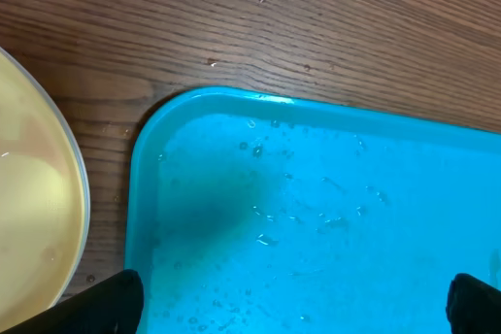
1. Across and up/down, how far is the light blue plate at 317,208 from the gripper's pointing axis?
Right by 1.5cm, then down by 5.0cm
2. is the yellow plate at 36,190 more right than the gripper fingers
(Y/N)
N
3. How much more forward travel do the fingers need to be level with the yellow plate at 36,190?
6.8cm
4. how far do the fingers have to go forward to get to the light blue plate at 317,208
12.5cm
